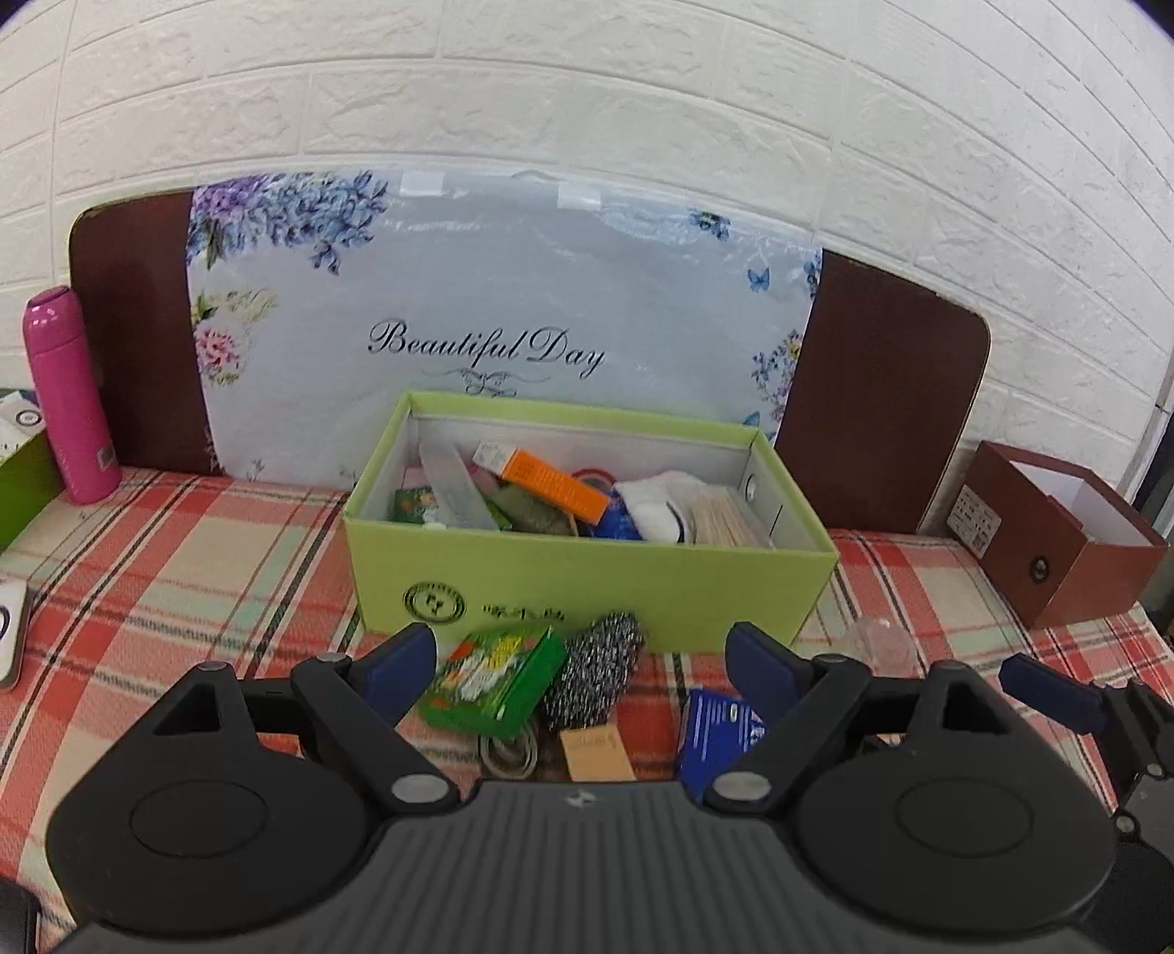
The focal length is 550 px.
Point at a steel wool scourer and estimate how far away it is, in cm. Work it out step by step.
Position in the image: (599, 668)
Edge pixels: (564, 661), (626, 688)
Span in the image = sqrt((626 - 564)^2 + (688 - 661)^2) = 68 px
Real span ≈ 3.6 cm
Depth = focal length * real span / span in the image = 550 * 3.6 / 68 = 29.1 cm
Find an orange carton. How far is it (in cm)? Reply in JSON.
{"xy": [555, 481], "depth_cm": 31.2}
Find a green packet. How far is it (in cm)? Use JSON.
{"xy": [496, 683], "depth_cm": 24.5}
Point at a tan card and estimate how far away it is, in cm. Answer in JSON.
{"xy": [596, 753], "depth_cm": 24.2}
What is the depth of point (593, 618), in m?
0.303
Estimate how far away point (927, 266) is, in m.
0.372
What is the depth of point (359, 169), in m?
0.306
